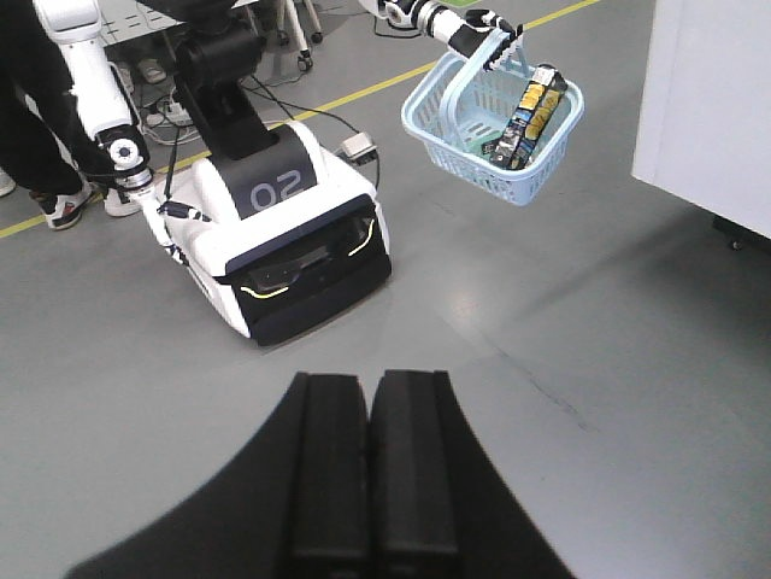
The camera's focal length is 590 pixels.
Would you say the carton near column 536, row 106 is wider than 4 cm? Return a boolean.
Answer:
true
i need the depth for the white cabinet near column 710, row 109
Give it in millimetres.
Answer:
approx. 959 mm
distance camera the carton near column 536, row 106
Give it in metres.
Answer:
approx. 1.048 m
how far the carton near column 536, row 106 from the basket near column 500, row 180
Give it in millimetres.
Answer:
approx. 141 mm
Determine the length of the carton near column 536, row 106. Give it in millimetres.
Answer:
approx. 190 mm
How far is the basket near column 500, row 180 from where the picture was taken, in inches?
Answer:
approx. 42.2 in
